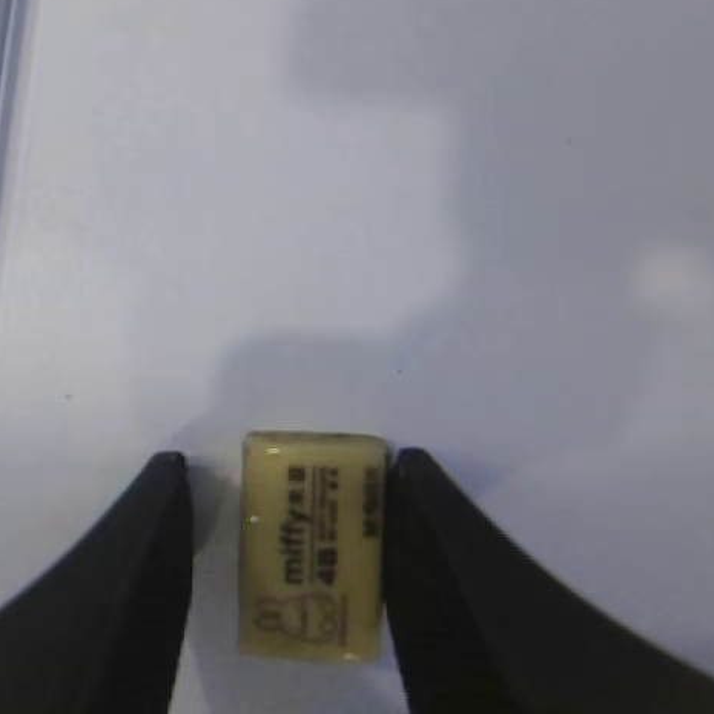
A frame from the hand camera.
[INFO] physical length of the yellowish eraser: 3.4 centimetres.
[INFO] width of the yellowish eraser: 2.1 centimetres.
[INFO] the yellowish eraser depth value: 11.3 centimetres.
